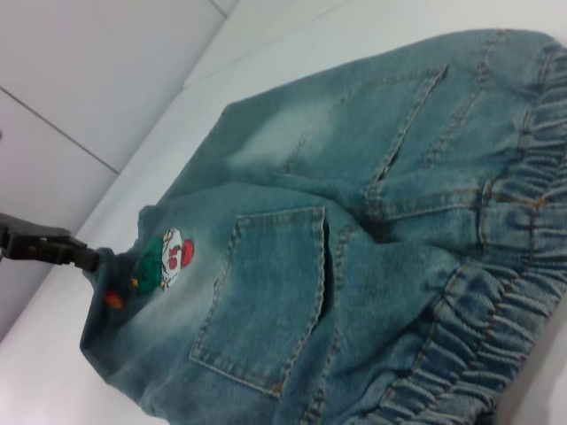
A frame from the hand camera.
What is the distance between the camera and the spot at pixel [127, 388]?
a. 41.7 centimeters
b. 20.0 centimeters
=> a
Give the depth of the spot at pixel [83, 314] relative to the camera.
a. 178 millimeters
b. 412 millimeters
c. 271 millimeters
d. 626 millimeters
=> d
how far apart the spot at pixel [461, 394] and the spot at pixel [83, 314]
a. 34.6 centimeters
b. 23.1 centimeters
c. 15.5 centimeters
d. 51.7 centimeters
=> d
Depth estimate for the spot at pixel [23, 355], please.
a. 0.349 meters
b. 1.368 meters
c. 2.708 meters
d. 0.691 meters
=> d
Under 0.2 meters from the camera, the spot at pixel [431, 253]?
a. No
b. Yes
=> a
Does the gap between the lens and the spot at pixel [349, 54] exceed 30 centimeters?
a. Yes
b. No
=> a
